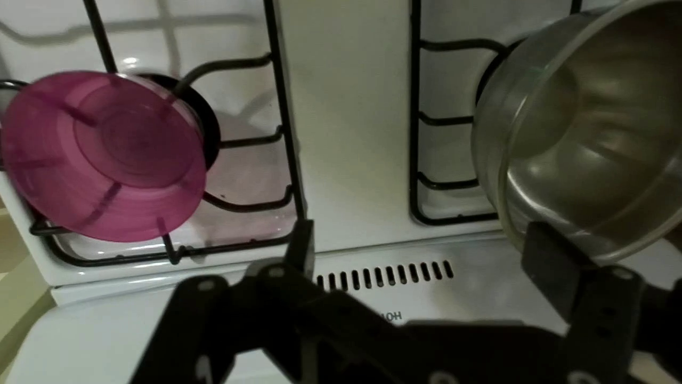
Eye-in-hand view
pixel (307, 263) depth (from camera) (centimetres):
13.4
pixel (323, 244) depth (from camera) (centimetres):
39.6
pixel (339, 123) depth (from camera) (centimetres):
34.1
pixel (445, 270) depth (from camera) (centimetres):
38.5
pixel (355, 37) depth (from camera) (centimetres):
31.1
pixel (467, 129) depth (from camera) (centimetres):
35.5
